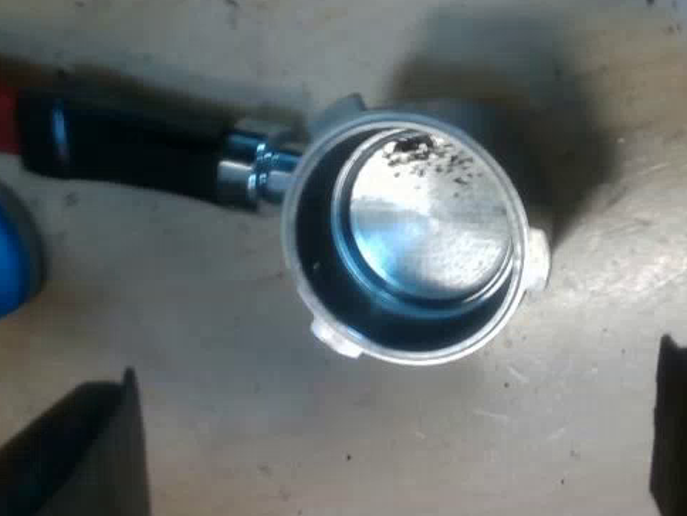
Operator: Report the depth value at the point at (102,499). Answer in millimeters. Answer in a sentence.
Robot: It's about 95 mm away.
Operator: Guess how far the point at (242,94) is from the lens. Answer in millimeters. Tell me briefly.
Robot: Close to 251 mm.
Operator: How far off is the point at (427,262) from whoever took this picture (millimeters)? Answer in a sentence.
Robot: That's 211 mm.
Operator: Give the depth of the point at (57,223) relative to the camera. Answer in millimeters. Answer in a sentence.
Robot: The point at (57,223) sits about 309 mm away.
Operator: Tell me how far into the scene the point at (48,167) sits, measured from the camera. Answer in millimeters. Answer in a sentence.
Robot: I'd say 261 mm.
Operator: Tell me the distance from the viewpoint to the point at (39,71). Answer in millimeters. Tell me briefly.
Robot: About 289 mm.
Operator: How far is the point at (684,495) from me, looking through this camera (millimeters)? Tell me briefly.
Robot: Roughly 104 mm from the viewpoint.
